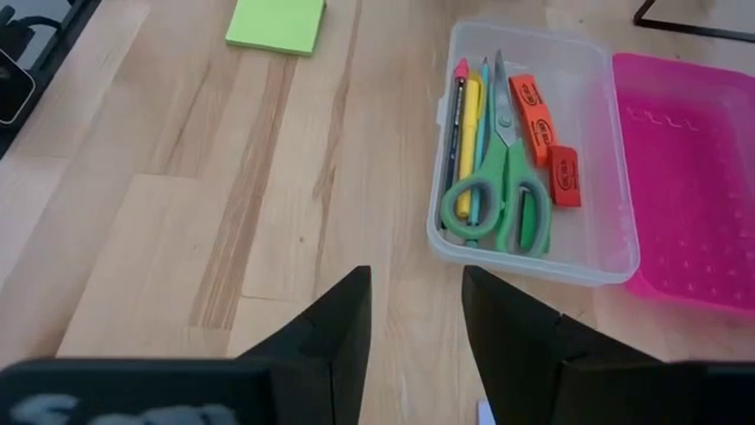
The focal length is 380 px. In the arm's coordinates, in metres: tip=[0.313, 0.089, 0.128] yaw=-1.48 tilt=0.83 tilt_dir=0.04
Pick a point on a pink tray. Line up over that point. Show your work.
Pink tray: pixel (696, 177)
Spot straight below the gripper: (381, 348)
Error right in the picture: about 0.265 m
Error up in the picture: about 0.138 m
Picture right, in the arm's axes = (cos(yaw), sin(yaw)) = (cos(-1.48), sin(-1.48)) = (0.091, -0.996)
Picture up, in the arm's axes = (-sin(yaw), cos(yaw)) = (0.996, 0.091)
Move = error right * picture right + error up * picture up = 0.265 * (0.091, -0.996) + 0.138 * (0.996, 0.091) = (0.162, -0.251) m
Goal = tip + move = (0.313, 0.089) + (0.162, -0.251) = (0.475, -0.162) m
Distance to move = sqrt(0.162^2 + (-0.251)^2) = 0.299 m
Lined up to begin with (within 0.02 m)? 0.299 >= 0.02, so no
